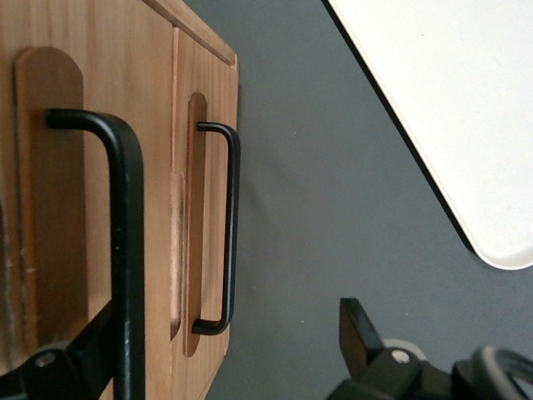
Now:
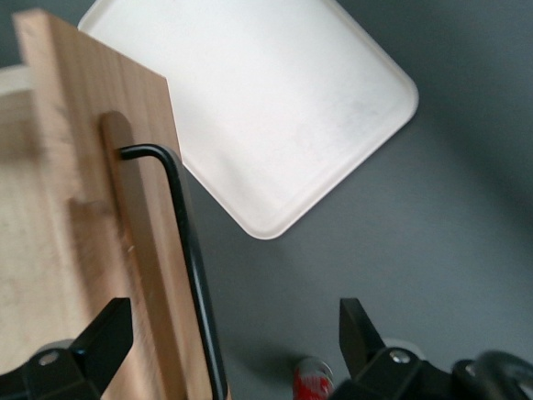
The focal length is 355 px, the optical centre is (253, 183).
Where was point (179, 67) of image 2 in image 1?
[443, 20]
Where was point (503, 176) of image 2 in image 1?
out of view
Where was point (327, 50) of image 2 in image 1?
out of view
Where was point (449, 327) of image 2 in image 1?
out of view
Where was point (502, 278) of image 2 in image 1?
out of view
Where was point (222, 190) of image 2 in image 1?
[452, 192]
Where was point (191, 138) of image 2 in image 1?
[430, 118]
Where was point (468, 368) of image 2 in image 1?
on the gripper
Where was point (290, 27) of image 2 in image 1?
out of view
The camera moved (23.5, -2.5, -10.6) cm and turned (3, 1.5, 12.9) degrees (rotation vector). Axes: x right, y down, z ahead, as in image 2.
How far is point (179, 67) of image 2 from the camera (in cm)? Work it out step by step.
In image 1: (443, 20)
Lens distortion: small
Corrected for the turn = (443, 20) rotated by (-3, -1.5, -12.9) degrees = (389, 8)
Disparity in x = 389 - 179 = 210 px
Pixels from centre = 389 - 253 = 136 px
Depth = (focal length * move right - pixels from centre * move ahead) / disparity = (355 * 23.5 - 136 * (-10.6)) / 210 = (8342.5 - (-1441.6)) / 210 = 9784.1 / 210 = 46.6 cm
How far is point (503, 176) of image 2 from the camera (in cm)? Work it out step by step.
In image 1: out of view, so can't triangulate
Depth ~ 41.8 cm
